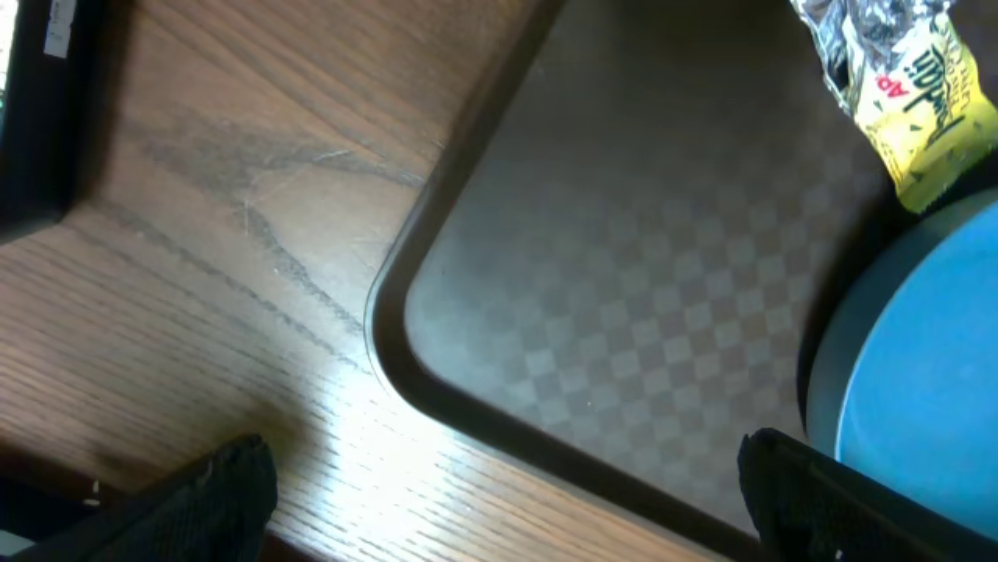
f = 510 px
<question>How far does the camera sit from the snack packet? Tell me briefly.</question>
<answer>The depth is 20 centimeters.</answer>
<question>Sideways, where's the snack packet compared to the fingertips? Tell me briefly.</question>
<answer>Estimate: 16 centimeters to the right.</answer>
<question>For the snack packet, give the up-or-down offset from the gripper's boresight in the wrist image. Tell me briefly.</question>
<answer>Roughly 6 centimeters up.</answer>
